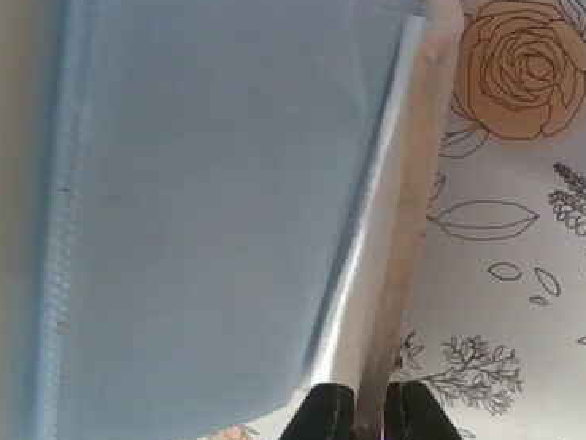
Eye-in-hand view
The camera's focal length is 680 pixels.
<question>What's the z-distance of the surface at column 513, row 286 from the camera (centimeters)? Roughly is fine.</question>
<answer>13 cm.</answer>
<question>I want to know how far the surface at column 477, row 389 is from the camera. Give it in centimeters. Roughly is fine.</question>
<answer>15 cm.</answer>
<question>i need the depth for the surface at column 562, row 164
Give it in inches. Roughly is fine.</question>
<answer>5 in.</answer>
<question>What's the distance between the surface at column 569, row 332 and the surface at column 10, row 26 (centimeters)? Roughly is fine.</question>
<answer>11 cm.</answer>
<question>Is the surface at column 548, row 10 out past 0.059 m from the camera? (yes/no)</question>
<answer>Yes.</answer>
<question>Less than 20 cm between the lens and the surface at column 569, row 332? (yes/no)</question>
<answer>Yes.</answer>
